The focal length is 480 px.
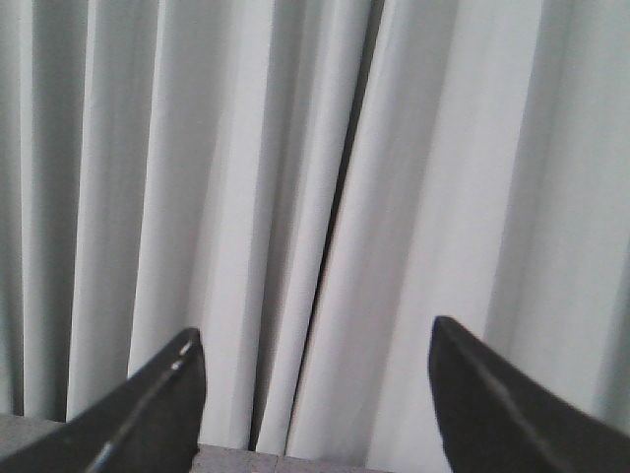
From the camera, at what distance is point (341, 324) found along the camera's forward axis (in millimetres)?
652

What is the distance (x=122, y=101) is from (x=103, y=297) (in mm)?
275

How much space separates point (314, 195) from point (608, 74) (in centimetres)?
39.8

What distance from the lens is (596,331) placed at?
2.106 feet

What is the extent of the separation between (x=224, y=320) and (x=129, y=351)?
17.4cm

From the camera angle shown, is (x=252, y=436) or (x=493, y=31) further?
(x=252, y=436)

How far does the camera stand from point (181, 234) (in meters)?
0.68

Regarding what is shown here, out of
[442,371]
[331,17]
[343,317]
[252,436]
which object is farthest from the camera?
[252,436]

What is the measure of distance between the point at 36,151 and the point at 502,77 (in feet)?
2.01

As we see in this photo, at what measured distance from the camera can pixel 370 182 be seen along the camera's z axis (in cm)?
62.6

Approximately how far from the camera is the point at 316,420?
67.2 centimetres

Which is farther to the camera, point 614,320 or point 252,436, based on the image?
point 252,436

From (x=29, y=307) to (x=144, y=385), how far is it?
71.0cm

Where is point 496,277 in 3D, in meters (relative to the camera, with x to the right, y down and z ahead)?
(0.240, 0.068, 0.633)

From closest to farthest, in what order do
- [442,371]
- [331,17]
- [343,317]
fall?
[442,371] < [331,17] < [343,317]

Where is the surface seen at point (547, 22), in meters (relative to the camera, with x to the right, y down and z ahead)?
(0.281, -0.242, 0.583)

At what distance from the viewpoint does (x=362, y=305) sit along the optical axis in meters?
0.67

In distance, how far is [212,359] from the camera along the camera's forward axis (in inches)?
26.86

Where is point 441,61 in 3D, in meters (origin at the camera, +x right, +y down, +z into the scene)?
(0.165, -0.208, 0.622)

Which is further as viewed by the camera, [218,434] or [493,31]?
[218,434]

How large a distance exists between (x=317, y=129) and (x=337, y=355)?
30.3 cm

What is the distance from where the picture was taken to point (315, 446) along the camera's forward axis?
682 mm

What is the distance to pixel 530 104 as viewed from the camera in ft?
1.97
